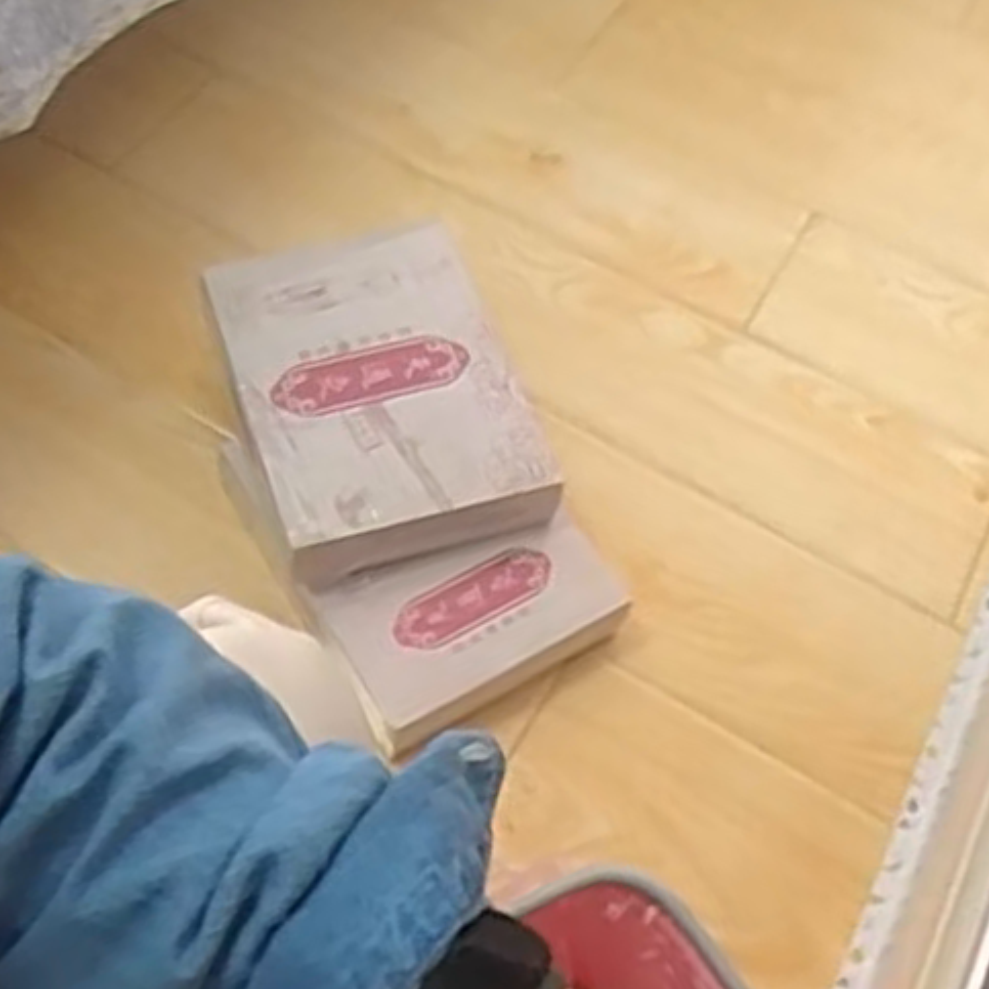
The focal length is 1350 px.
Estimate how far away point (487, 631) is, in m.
0.925
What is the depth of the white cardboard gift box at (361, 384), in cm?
99.5
